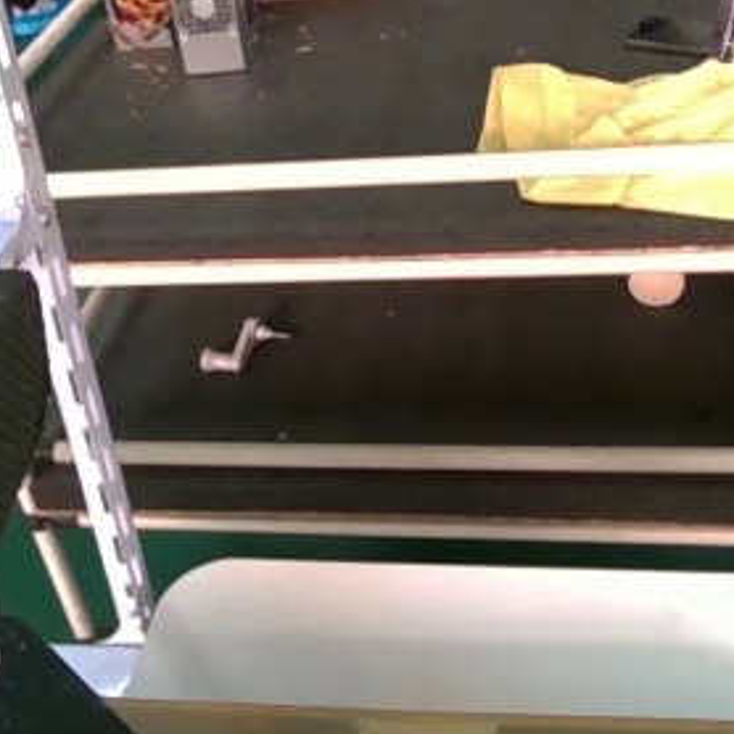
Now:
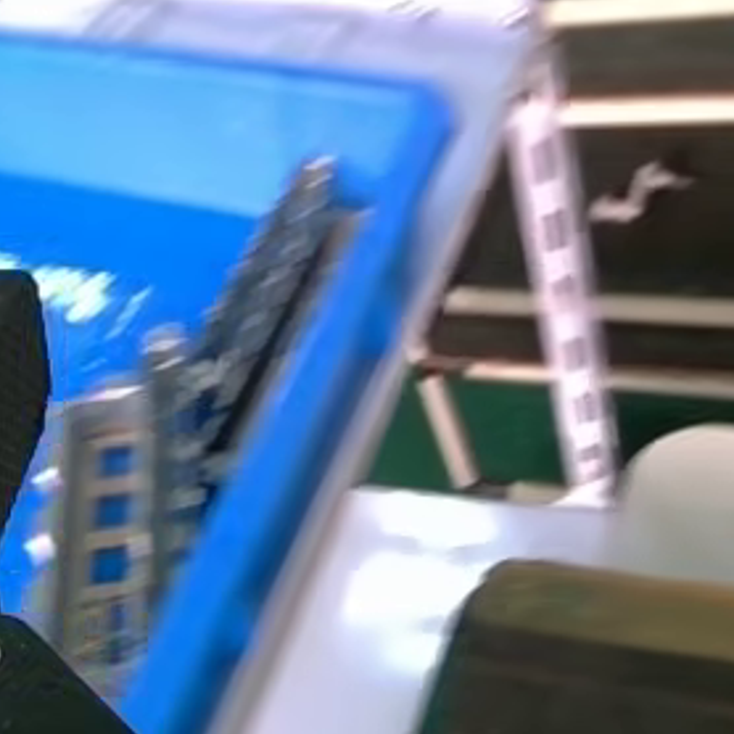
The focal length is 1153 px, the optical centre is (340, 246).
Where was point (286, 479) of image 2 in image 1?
out of view
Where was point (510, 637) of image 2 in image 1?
out of view
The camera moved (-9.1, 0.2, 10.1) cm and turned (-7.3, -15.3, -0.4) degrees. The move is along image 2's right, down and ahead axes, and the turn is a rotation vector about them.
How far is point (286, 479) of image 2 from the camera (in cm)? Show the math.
In image 1: out of view, so can't triangulate
Depth ≈ 31.7 cm
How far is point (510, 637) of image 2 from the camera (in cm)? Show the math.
In image 1: out of view, so can't triangulate
Depth ≈ 60.8 cm
